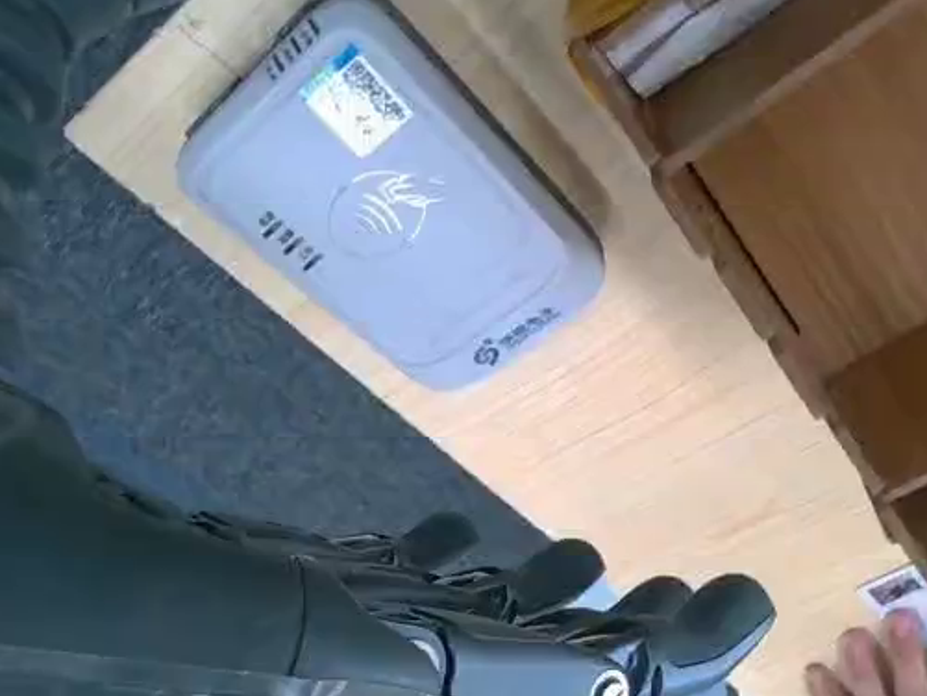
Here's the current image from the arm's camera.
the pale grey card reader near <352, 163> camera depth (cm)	24.6
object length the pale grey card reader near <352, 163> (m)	0.126
